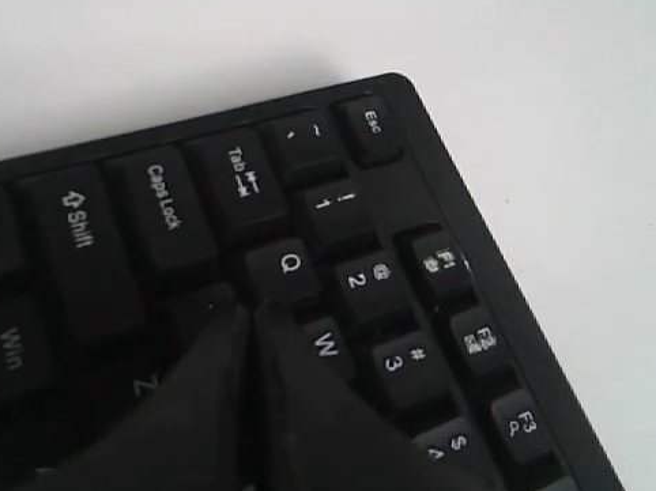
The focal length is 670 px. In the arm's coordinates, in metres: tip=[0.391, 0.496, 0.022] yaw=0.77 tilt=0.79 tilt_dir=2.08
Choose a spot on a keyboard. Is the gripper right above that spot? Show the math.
Keyboard: pixel (26, 294)
Spot straight below the gripper: (206, 404)
Offset right in the image ≈ -0.041 m
Offset up in the image ≈ 0.018 m
Image right, in the arm's axes = (cos(yaw), sin(yaw)) = (cos(0.77), sin(0.77)) = (0.718, 0.696)
Image up, in the arm's axes = (-sin(yaw), cos(yaw)) = (-0.696, 0.718)
Move = offset right × image right + offset up × image up = -0.041 × (0.718, 0.696) + 0.018 × (-0.696, 0.718) = (-0.042, -0.016) m
Target = tip + move = (0.391, 0.496) + (-0.042, -0.016) = (0.349, 0.480) m
Distance to move = √((-0.042)² + (-0.016)²) = 0.045 m
Lined up (within 0.02 m)? 0.045 ≥ 0.02, so no
